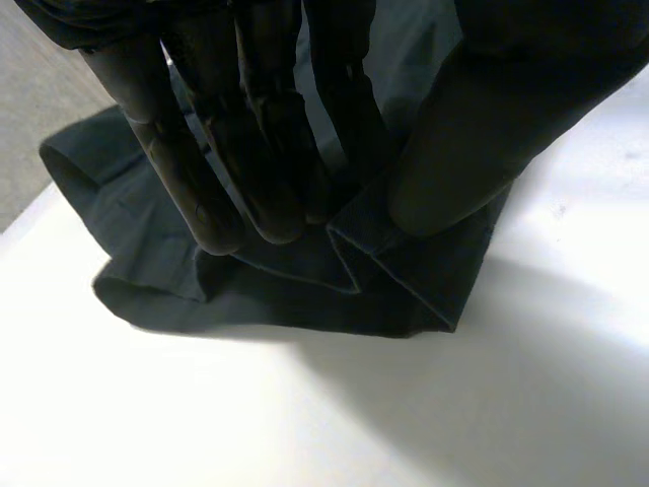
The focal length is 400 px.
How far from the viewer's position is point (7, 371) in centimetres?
29.2

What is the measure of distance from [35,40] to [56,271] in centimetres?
47.3

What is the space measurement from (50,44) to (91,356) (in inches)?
24.34

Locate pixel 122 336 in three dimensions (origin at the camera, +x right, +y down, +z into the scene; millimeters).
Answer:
(-127, 56, 248)

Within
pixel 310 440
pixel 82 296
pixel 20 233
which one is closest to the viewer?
pixel 310 440

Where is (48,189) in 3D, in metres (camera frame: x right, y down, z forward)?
(-0.455, -0.095, 0.647)

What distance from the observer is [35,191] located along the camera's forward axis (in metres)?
0.66

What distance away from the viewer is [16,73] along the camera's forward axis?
613mm

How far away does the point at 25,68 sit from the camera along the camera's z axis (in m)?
0.62

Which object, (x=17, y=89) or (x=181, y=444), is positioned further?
(x=17, y=89)

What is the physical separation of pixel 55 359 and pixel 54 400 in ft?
0.12

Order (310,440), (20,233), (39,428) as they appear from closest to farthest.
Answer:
(310,440) → (39,428) → (20,233)

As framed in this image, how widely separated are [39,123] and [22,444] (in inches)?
23.53

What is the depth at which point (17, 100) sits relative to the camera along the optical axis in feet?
2.04

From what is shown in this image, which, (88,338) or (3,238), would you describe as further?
(3,238)

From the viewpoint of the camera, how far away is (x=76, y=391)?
0.779 ft

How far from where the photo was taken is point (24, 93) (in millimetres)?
624

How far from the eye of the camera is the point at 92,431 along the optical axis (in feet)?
0.69

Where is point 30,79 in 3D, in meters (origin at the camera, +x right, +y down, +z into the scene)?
(-0.467, -0.265, 0.625)

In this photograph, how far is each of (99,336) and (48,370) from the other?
0.152 ft

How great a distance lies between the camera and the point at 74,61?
655mm

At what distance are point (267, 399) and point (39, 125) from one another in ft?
2.29

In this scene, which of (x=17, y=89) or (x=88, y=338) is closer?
(x=88, y=338)
